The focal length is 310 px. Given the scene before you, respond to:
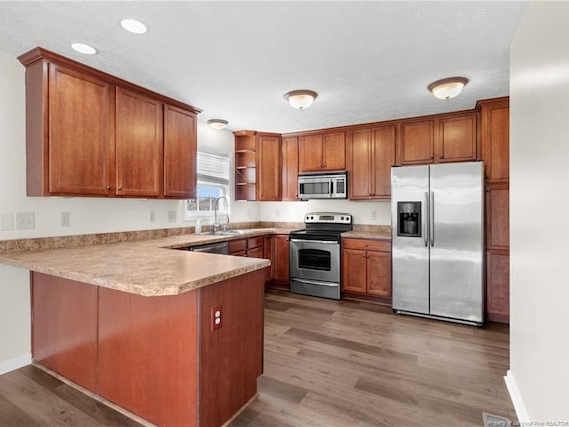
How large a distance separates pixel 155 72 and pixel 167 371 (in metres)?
2.37

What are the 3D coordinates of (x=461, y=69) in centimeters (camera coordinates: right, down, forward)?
(151, -123, 270)

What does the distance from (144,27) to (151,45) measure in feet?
0.78

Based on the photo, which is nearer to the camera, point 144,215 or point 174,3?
point 174,3

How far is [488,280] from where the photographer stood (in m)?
3.55

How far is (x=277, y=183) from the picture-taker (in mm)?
5073

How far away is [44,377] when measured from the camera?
89.4 inches

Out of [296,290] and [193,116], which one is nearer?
[193,116]

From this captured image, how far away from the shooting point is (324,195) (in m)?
4.71

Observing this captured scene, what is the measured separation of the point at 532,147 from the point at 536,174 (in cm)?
19

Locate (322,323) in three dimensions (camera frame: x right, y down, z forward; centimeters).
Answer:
(41, 122, 345)

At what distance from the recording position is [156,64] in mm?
2523

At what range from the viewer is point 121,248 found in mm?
2672

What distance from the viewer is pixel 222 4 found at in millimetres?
1780

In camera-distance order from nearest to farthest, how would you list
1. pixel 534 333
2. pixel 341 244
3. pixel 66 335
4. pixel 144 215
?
pixel 534 333
pixel 66 335
pixel 144 215
pixel 341 244

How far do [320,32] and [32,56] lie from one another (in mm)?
2144

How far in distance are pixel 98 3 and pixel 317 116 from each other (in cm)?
278

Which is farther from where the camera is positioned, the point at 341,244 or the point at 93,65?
the point at 341,244

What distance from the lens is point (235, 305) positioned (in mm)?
1851

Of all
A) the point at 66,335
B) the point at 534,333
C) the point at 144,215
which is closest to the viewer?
the point at 534,333

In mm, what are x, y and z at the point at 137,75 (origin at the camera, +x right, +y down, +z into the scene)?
(-1311, -1228, 2718)

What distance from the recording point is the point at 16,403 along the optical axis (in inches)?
77.2

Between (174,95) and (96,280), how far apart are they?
2298mm
